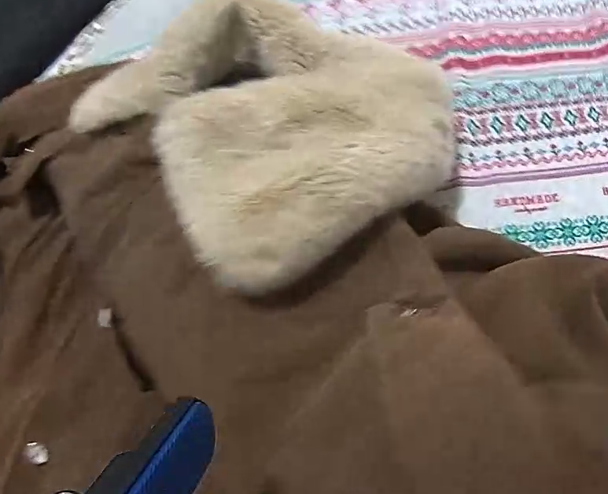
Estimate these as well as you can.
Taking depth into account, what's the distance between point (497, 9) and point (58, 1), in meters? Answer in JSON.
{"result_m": 0.654}
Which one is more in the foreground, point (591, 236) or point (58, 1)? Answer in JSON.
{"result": "point (591, 236)"}
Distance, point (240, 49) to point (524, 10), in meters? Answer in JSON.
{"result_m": 0.281}
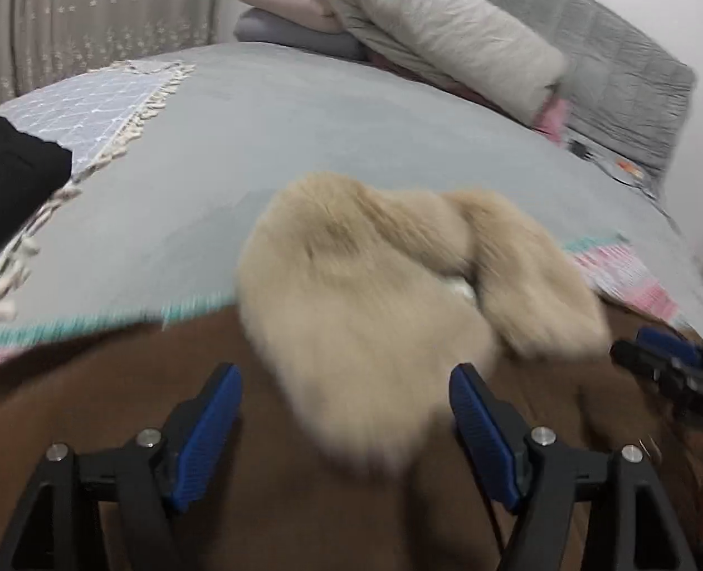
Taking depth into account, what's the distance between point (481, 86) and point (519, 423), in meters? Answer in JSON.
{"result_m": 1.062}
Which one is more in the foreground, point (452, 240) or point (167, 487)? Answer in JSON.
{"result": "point (167, 487)"}
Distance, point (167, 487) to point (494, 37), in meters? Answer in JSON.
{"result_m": 1.177}
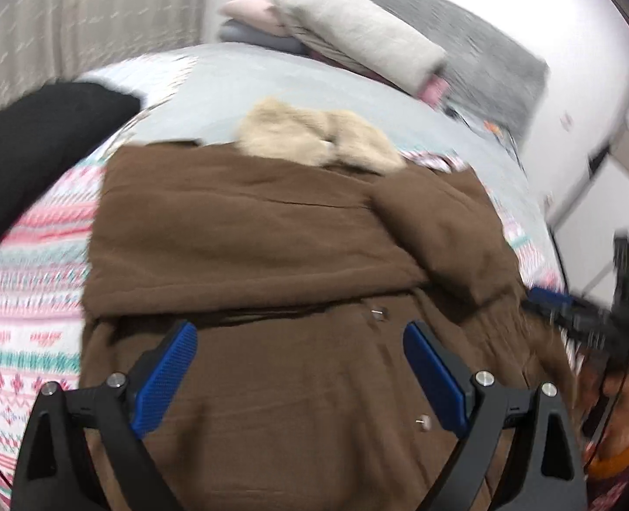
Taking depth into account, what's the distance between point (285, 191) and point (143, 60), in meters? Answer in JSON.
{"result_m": 1.016}
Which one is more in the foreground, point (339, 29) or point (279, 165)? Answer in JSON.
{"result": "point (279, 165)"}
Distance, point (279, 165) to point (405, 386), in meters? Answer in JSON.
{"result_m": 0.260}
